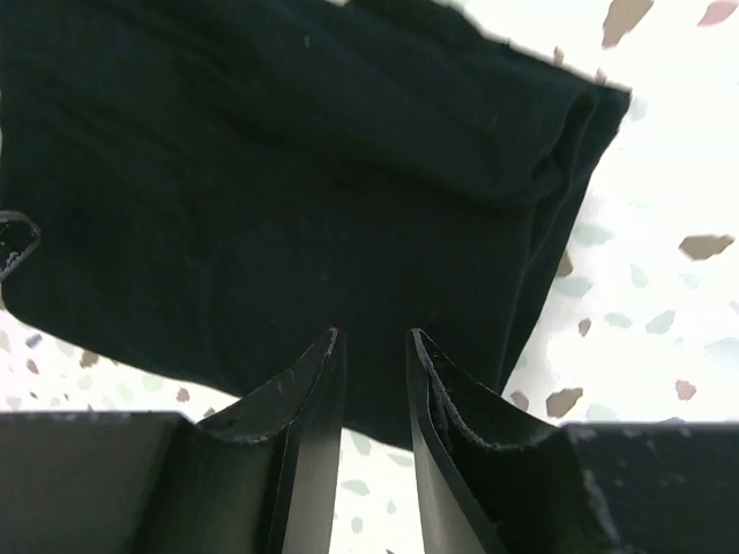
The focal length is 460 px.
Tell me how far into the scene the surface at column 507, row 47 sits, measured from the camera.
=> The surface at column 507, row 47 sits about 19.1cm away.
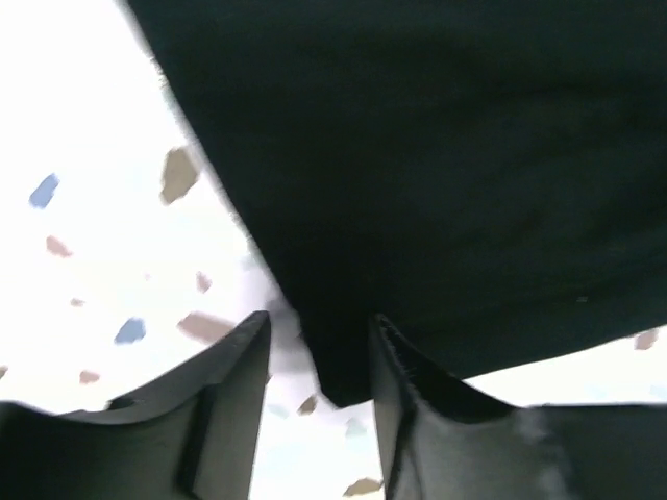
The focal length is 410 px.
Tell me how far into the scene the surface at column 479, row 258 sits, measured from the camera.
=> The surface at column 479, row 258 sits about 14.3cm away.
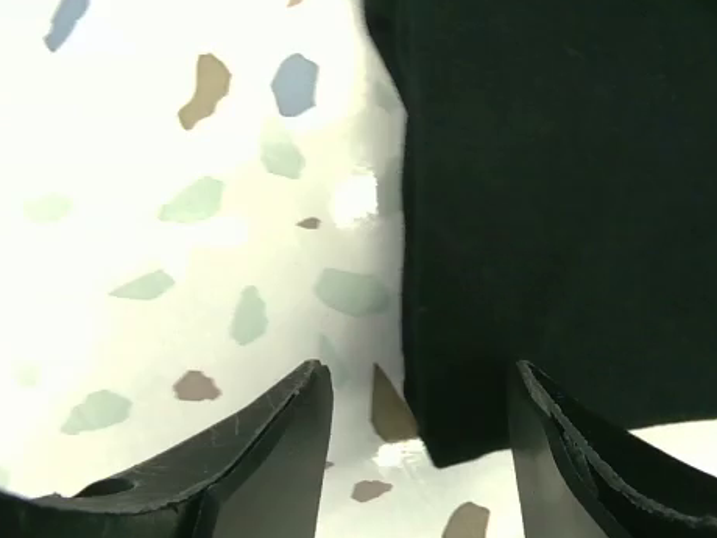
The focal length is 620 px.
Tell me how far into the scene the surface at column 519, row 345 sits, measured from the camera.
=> The surface at column 519, row 345 sits about 16.9cm away.
